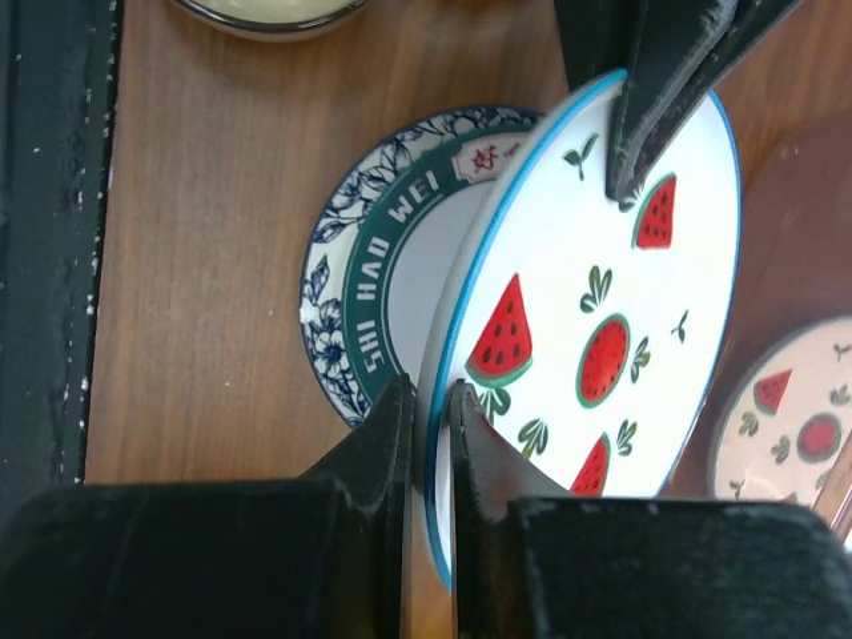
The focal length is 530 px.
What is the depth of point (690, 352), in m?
0.260
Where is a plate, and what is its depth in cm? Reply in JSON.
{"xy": [350, 378], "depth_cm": 29.9}
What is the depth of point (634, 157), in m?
0.167
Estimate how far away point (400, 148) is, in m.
0.273
